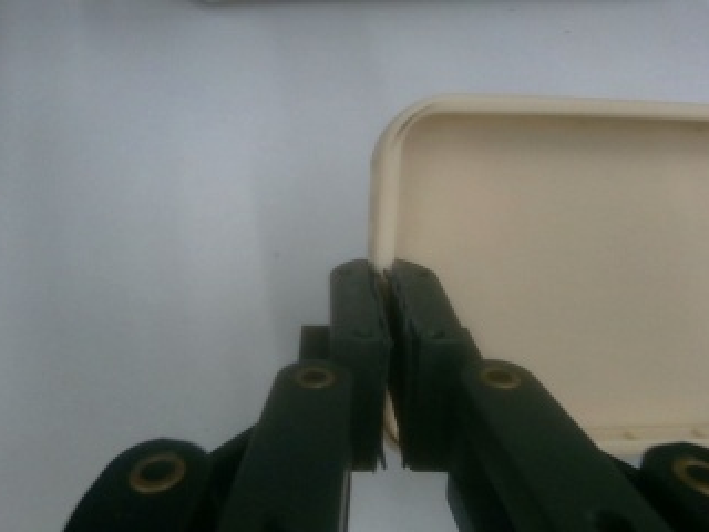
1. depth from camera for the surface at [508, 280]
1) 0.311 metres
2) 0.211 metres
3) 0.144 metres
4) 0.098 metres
4)
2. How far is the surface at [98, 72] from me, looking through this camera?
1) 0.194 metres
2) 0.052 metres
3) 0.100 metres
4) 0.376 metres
1)
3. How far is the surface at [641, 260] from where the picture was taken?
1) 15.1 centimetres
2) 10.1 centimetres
2)
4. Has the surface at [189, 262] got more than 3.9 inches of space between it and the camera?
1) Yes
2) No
1)
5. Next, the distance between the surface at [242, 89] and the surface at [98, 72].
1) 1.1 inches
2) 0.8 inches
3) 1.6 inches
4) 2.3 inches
4)
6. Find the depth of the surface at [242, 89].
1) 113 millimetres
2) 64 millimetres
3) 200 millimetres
3)
